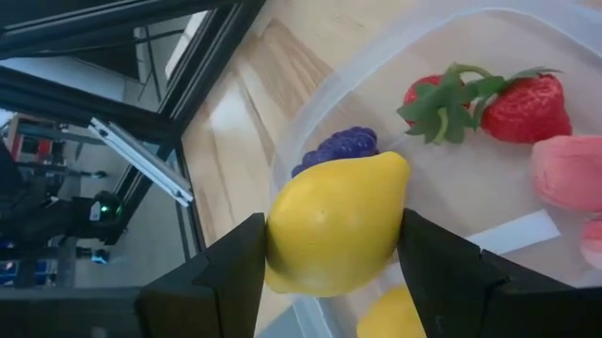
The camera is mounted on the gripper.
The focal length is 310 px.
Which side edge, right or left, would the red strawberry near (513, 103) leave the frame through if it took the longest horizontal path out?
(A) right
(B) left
(B)
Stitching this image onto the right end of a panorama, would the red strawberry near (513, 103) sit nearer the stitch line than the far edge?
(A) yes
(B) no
(B)
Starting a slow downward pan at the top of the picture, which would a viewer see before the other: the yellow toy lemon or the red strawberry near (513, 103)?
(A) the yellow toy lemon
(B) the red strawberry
(B)
